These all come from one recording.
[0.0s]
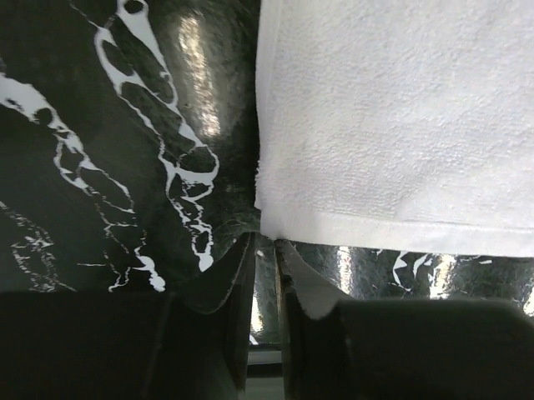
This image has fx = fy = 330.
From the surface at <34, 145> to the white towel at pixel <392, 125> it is 0.15 metres.
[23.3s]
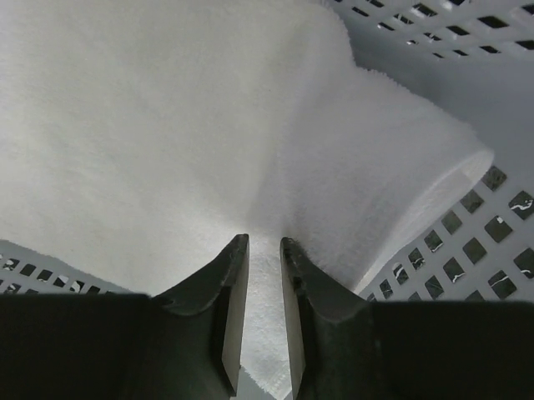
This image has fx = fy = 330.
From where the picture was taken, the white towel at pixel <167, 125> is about 0.14 metres away.
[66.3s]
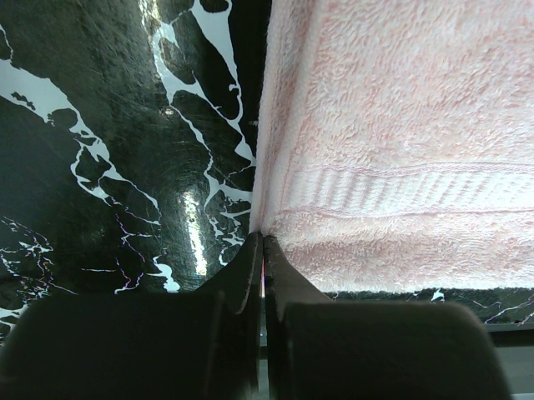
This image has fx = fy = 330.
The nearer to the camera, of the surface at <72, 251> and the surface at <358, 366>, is the surface at <358, 366>.
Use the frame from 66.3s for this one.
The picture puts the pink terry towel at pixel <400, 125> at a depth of 0.11 metres.
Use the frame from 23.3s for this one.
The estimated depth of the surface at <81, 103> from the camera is 0.14 metres.
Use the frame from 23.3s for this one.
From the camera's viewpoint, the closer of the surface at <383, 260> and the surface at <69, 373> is the surface at <69, 373>.
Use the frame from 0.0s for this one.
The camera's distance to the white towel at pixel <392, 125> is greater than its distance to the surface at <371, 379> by 0.10 metres.
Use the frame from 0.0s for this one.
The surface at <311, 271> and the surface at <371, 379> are 0.07 metres apart.
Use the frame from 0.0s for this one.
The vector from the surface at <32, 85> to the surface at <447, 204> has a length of 0.19 metres.
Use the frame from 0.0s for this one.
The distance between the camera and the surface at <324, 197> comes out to 0.15 metres.
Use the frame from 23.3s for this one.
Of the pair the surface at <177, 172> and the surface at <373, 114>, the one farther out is the surface at <177, 172>.
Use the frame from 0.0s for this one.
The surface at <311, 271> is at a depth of 0.10 metres.
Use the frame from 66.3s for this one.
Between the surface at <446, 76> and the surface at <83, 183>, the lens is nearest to the surface at <446, 76>.
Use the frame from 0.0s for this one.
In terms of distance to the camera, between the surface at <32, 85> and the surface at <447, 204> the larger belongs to the surface at <447, 204>.
